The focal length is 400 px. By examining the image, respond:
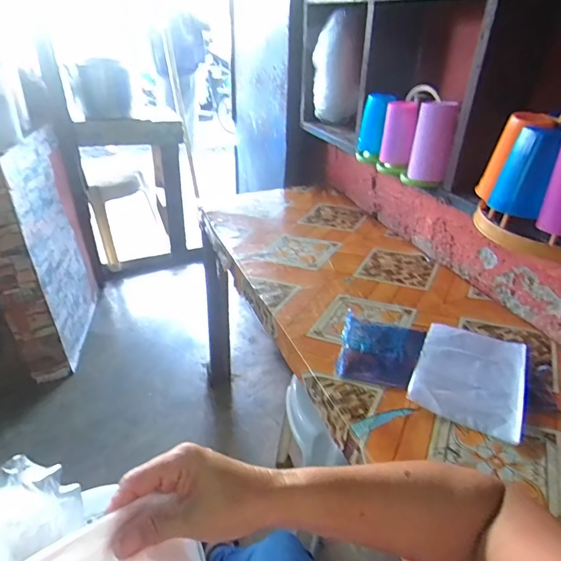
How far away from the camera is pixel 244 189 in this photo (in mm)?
1896

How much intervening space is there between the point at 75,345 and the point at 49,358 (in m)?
0.14

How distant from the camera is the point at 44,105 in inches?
59.32

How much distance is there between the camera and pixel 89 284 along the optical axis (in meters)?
1.78

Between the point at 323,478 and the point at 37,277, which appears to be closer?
the point at 323,478

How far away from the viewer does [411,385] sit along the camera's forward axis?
0.57 meters

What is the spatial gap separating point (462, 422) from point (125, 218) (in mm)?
1871

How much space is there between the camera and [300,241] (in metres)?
0.96

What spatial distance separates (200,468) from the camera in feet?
0.94

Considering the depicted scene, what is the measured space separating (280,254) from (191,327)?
5.051 feet

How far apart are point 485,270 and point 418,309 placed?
171 millimetres

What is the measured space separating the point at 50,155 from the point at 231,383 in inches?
42.90

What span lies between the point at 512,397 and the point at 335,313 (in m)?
0.29

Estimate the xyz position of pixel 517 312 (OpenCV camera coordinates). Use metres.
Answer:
(0.435, 0.059, 0.737)

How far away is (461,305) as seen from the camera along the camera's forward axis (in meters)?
0.76

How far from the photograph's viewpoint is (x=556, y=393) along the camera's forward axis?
0.57m

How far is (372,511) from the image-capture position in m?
0.32

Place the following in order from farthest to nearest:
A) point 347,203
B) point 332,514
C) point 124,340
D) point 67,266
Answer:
point 124,340, point 67,266, point 347,203, point 332,514

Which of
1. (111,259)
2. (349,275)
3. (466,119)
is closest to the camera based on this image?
(466,119)

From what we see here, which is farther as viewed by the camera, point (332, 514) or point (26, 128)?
point (26, 128)

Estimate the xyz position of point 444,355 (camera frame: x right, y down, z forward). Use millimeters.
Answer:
(255, 117, 627)

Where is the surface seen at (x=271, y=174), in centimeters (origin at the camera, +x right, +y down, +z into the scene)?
(-3.3, -38.5, 145.9)

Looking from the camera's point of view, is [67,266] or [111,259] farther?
[111,259]
